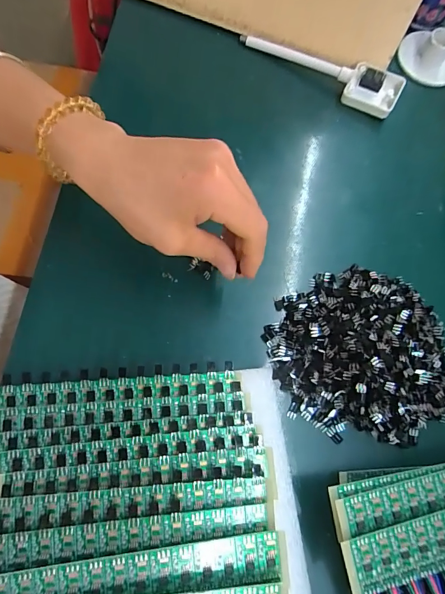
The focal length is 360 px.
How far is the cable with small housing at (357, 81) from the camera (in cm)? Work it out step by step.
Edge pixels: (240, 40), (401, 93)
Real span ≈ 16.2 cm
Apparent span = √((401 − 240)² + (93 − 40)²) = 169 px
Distance = focal length × real span ÷ apparent span = 360 × 16.2 ÷ 169 = 34.5 cm
